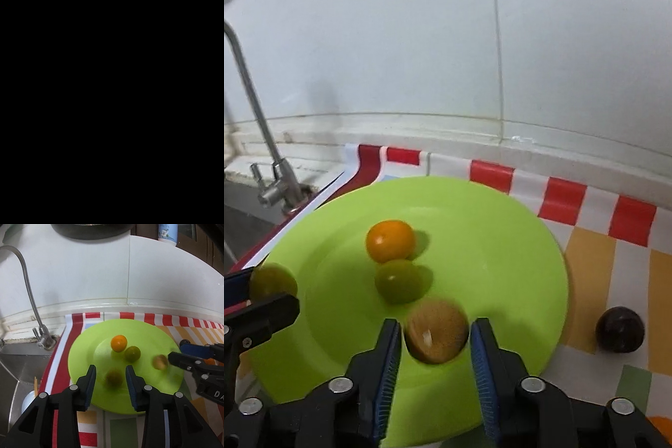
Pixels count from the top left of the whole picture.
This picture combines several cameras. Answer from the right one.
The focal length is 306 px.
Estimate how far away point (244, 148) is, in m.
0.46
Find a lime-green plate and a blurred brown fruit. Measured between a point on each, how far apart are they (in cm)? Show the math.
Lime-green plate: at (505, 241), depth ≈ 20.9 cm
Blurred brown fruit: at (436, 333), depth ≈ 10.5 cm
Offset across the image ≈ 5.9 cm
Depth offset = 20.9 - 10.5 = 10.4 cm
Straight-line distance = sqrt(offset across the image^2 + depth offset^2) = sqrt(5.9^2 + 10.4^2) = 12.0 cm
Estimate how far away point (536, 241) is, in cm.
19.8
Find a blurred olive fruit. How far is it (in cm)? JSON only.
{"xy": [272, 282], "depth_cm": 15.2}
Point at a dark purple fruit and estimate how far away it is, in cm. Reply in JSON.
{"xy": [619, 329], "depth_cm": 14.0}
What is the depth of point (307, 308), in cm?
19.6
